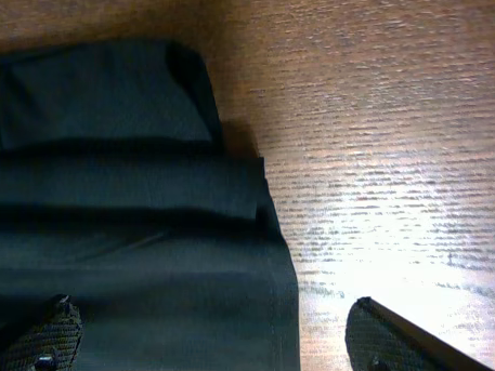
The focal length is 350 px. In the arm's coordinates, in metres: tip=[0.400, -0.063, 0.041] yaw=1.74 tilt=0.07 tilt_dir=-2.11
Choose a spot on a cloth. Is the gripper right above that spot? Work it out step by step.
Cloth: at (60, 186)
Spot straight below the gripper: (219, 232)
Error right in the picture ≈ -0.062 m
Error up in the picture ≈ 0.018 m
Picture right, in the arm's axes = (cos(yaw), sin(yaw)) = (cos(1.74), sin(1.74)) = (-0.168, 0.986)
Picture up, in the arm's axes = (-sin(yaw), cos(yaw)) = (-0.986, -0.168)
Move = error right * picture right + error up * picture up = -0.062 * (-0.168, 0.986) + 0.018 * (-0.986, -0.168) = (-0.007, -0.064) m
Goal = tip + move = (0.400, -0.063) + (-0.007, -0.064) = (0.393, -0.127) m
Length of the move = sqrt((-0.007)^2 + (-0.064)^2) = 0.064 m
Lined up (within 0.02 m)? 0.064 >= 0.02, so no
